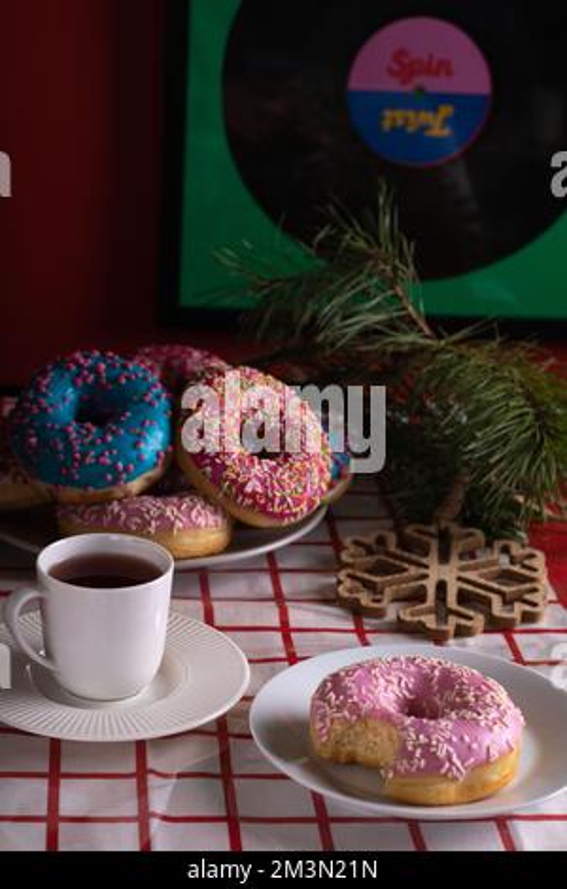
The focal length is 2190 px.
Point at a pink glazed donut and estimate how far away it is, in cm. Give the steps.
Position in the image: (420, 729)
Opposite edges: (312, 702), (518, 751)
Span in the image = sqrt((518 - 312)**2 + (751 - 702)**2) = 212 px
Physical span ~ 9.6 cm
Distance from the camera = focal length * physical span / span in the image = 2190 * 9.6 / 212 = 99.2 cm
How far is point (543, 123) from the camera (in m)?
1.410
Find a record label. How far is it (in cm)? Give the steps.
Position in the image: (420, 91)
Opposite edges: (405, 165), (433, 19)
Span in the image = sqrt((433 - 405)**2 + (165 - 19)**2) = 149 px
Physical span ~ 9.5 cm
Distance from the camera = focal length * physical span / span in the image = 2190 * 9.5 / 149 = 139.6 cm
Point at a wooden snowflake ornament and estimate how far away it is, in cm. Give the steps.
Position in the image: (443, 579)
Opposite edges: (339, 572), (545, 589)
Span in the image = sqrt((545 - 339)**2 + (589 - 572)**2) = 207 px
Physical span ~ 11.2 cm
Distance from the camera = focal length * physical span / span in the image = 2190 * 11.2 / 207 = 118.5 cm
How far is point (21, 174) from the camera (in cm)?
141.4
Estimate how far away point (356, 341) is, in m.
1.316
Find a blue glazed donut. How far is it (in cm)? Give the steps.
Position in the image: (93, 426)
Opposite edges: (12, 432), (171, 422)
Span in the image = sqrt((171 - 12)**2 + (432 - 422)**2) = 159 px
Physical span ~ 8.6 cm
Distance from the camera = focal length * physical span / span in the image = 2190 * 8.6 / 159 = 118.5 cm
